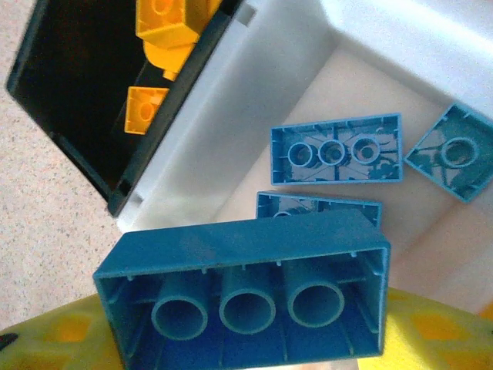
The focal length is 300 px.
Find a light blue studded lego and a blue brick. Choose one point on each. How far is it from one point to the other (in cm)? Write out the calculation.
Light blue studded lego: at (454, 153), depth ≈ 13.2 cm
Blue brick: at (347, 150), depth ≈ 14.8 cm
Offset in the image plane ≈ 4.3 cm
Depth offset = 14.8 − 13.2 = 1.6 cm
Total distance = √(offset in the image plane² + depth offset²) = √(4.3² + 1.6²) = 4.6 cm
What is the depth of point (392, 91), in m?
0.153
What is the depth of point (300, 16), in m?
0.121
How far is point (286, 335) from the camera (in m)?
0.075
